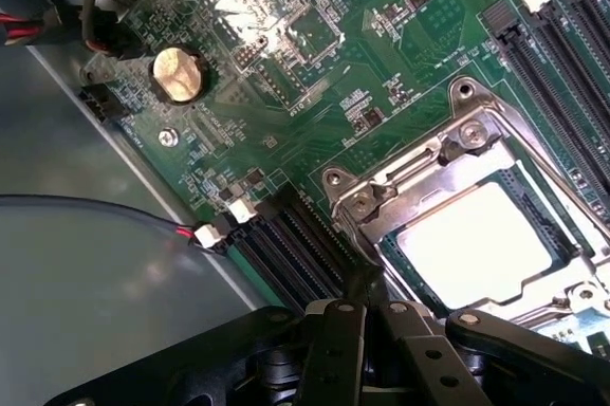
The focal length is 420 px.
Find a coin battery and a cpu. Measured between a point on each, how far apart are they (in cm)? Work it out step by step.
Coin battery: pixel (178, 73), depth ≈ 15.4 cm
Cpu: pixel (474, 241), depth ≈ 14.6 cm
Offset in the image plane ≈ 12.3 cm
Depth offset = 15.4 - 14.6 = 0.8 cm
Straight-line distance = √(offset in the image plane² + depth offset²) = √(12.3² + 0.8²) = 12.3 cm
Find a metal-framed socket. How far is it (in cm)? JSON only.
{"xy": [416, 176], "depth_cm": 14.4}
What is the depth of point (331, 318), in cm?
10.5
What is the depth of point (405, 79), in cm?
14.0
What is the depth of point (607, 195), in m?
0.133
